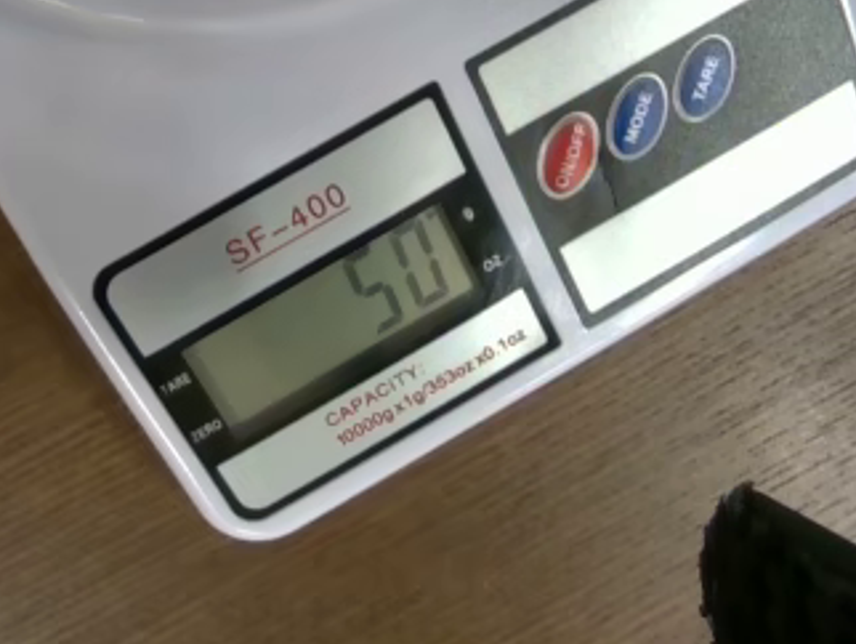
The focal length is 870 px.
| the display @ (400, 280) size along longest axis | 5.1cm. |
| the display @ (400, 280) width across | 1.7cm. |
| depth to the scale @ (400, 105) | 14.7cm. |
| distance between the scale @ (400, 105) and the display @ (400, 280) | 3.1cm. |
